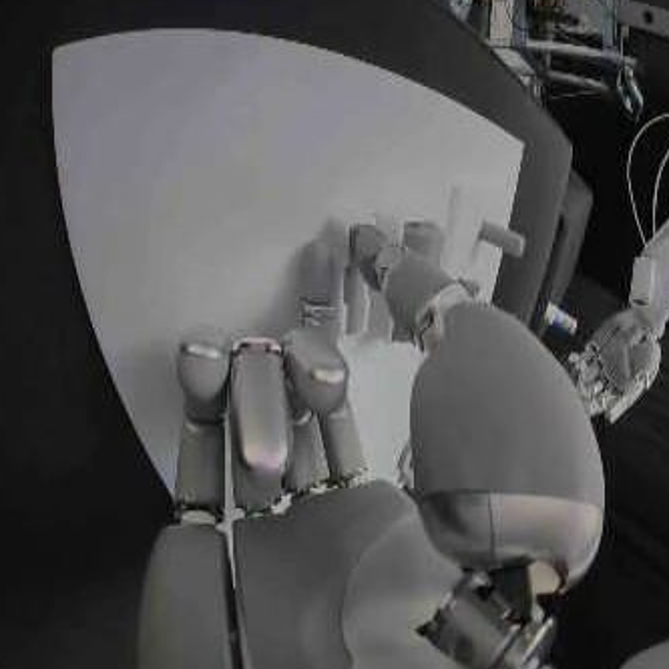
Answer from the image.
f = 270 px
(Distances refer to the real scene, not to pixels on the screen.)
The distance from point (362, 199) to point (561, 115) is 340.5 centimeters.
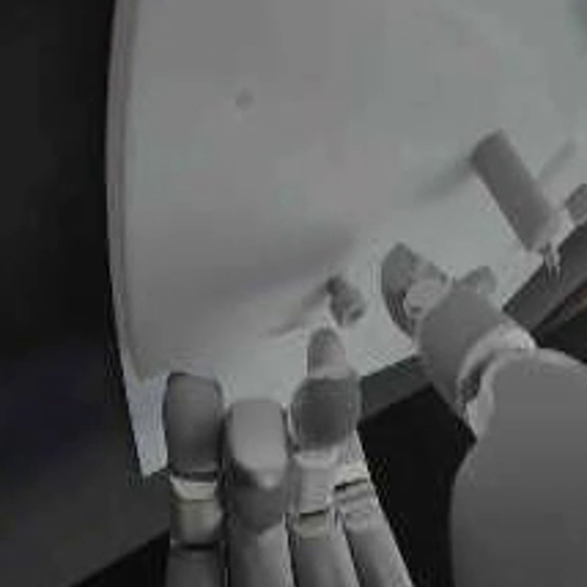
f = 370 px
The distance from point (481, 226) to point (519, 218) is 9.2 centimeters.
